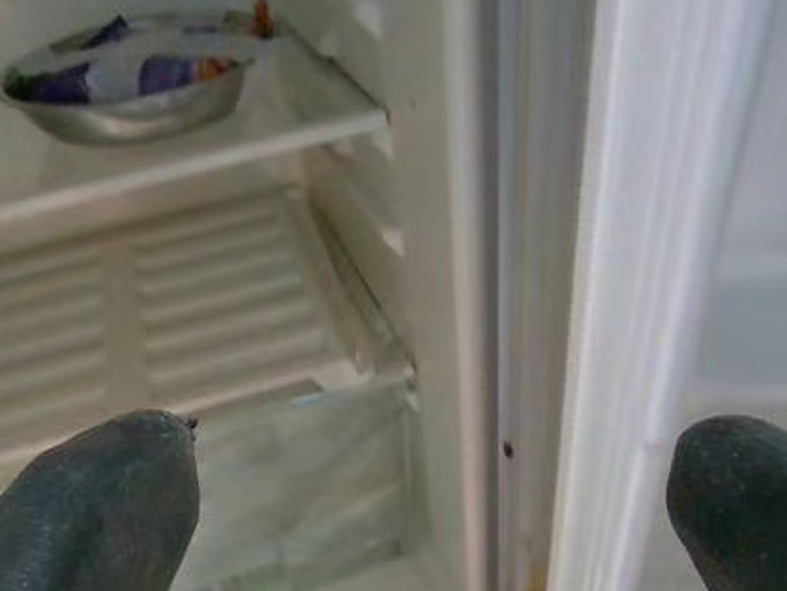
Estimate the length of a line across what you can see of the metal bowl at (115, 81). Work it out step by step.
Physical size ~ 14.1 cm
Edge pixels: (2, 99), (256, 59)
Apparent size = sqrt((256 - 2)**2 + (99 - 59)**2) = 257 px
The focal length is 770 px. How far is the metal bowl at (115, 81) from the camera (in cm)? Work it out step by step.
Distance = focal length * physical size / apparent size = 770 * 14.1 / 257 = 42.2 cm
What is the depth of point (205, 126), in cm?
42.2
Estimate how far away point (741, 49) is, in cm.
19.6
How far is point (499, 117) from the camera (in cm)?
32.0
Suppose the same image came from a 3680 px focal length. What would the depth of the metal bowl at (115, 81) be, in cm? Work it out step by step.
Distance = focal length * physical size / apparent size = 3680 * 14.1 / 257 = 201.9 cm
